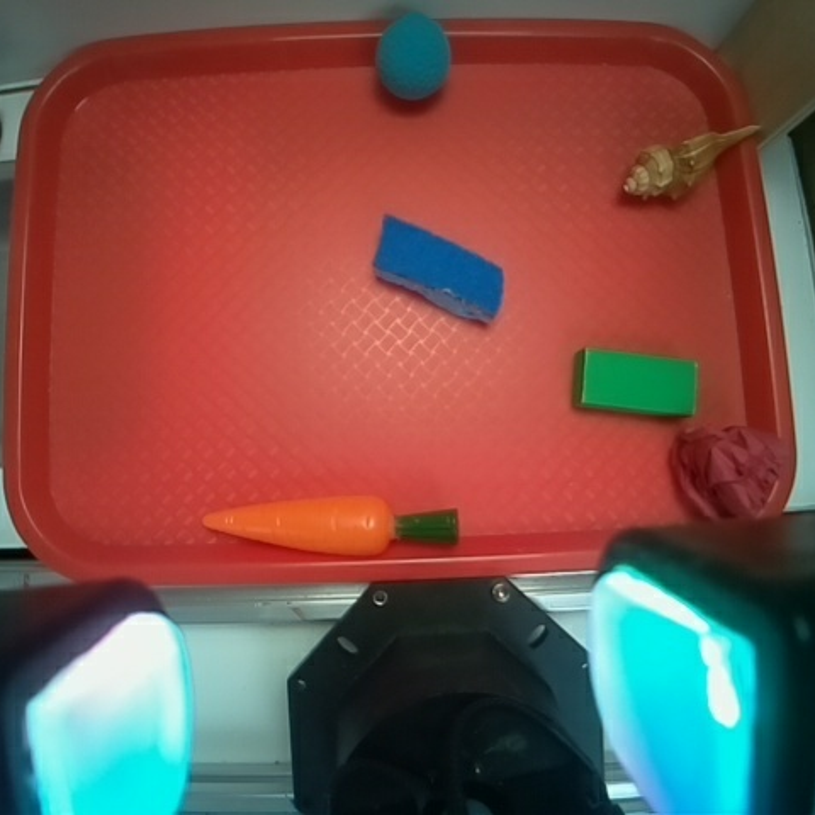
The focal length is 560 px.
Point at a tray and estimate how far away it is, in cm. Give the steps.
Location: (136, 340)
Edges: (8, 311), (777, 290)
Span in pixels = sqrt((777 - 8)**2 + (311 - 290)**2) = 769 px
Actual span ~ 38.8 cm
Depth = focal length * actual span / span in pixels = 560 * 38.8 / 769 = 28.3 cm
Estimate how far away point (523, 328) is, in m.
0.286
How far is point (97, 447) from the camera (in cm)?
27.6
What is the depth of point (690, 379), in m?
0.277
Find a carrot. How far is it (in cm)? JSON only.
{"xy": [323, 525], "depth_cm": 26.0}
